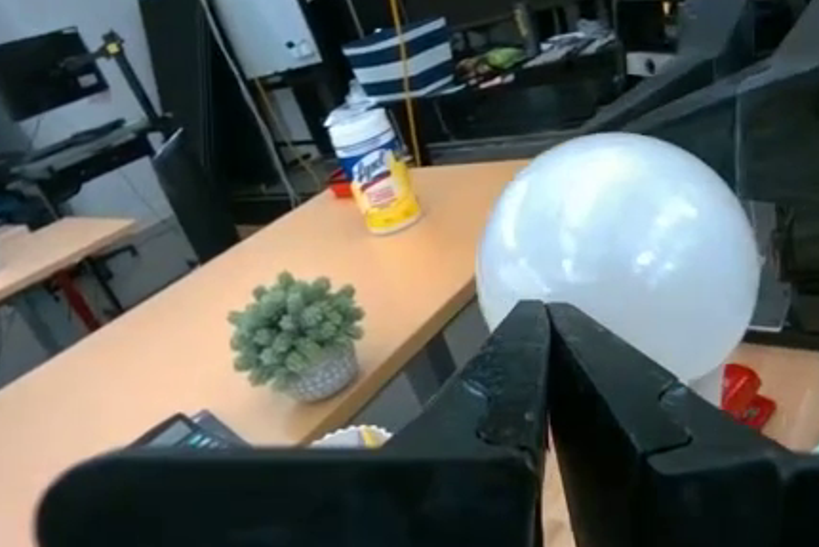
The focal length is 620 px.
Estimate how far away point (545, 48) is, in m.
2.357
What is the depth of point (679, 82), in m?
0.171
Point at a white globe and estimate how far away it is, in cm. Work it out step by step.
Position in the image: (619, 231)
Edge pixels: (494, 210), (756, 284)
Size in the image = sqrt((756 - 494)**2 + (284 - 210)**2) = 272 px
Physical size ~ 5.3 cm
Distance from the camera = focal length * physical size / size in the image = 620 * 5.3 / 272 = 12.1 cm
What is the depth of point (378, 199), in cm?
112.0
